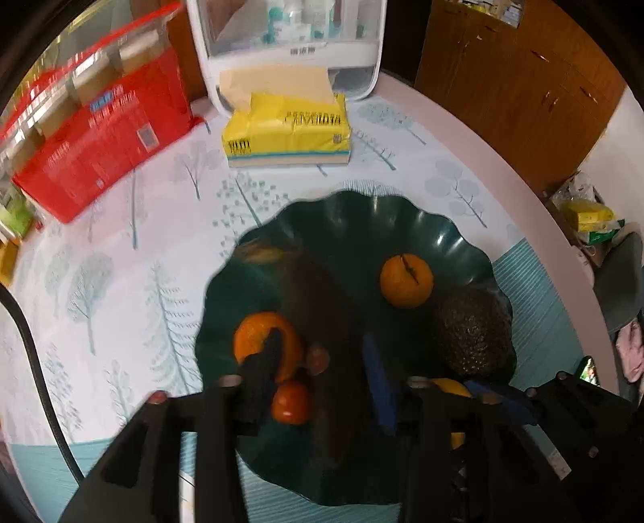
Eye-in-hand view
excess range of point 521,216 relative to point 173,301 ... 4.5 cm
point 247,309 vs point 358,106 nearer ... Point 247,309
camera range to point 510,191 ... 25.0 cm
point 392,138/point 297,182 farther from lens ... Point 392,138
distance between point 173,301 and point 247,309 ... 7.7 cm
